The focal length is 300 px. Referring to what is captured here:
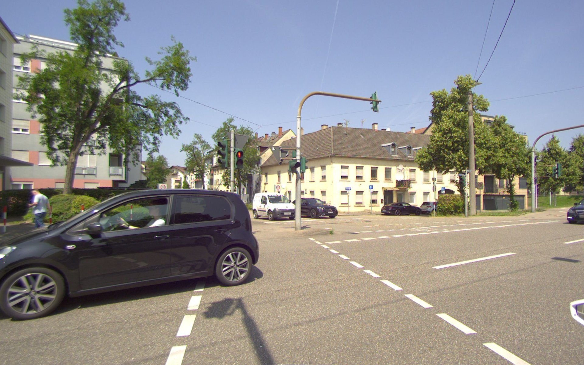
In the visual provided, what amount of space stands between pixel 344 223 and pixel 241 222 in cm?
1121

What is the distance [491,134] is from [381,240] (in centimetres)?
3014

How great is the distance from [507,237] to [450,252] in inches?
149

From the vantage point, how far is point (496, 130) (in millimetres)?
30892

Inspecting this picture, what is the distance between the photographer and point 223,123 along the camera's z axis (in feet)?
152

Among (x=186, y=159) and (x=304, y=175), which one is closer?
(x=304, y=175)

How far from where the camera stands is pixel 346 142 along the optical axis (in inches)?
1472

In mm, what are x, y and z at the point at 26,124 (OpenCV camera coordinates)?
(-33051, -7197, 37012)

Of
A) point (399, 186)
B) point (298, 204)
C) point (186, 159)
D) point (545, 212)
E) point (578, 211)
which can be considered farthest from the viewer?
point (186, 159)

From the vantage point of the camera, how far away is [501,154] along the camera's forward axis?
30.2m

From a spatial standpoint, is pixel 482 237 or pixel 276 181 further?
pixel 276 181

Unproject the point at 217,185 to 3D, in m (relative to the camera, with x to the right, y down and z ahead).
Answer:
(-19.40, 0.33, 76.11)

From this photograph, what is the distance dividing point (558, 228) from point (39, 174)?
49.7 m

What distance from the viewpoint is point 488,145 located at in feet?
86.6

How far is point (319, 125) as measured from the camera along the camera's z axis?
43.8 metres

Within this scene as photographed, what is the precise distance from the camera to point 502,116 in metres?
31.1

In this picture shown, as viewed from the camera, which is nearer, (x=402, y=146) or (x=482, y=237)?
(x=482, y=237)

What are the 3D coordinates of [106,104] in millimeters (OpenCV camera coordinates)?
(-14153, -5811, 22630)

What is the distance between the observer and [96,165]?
40342 mm

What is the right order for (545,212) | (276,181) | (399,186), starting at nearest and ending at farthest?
(545,212) → (399,186) → (276,181)

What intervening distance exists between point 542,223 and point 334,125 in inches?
1160

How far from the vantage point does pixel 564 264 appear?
6.16m

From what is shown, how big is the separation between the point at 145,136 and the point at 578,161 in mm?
46521
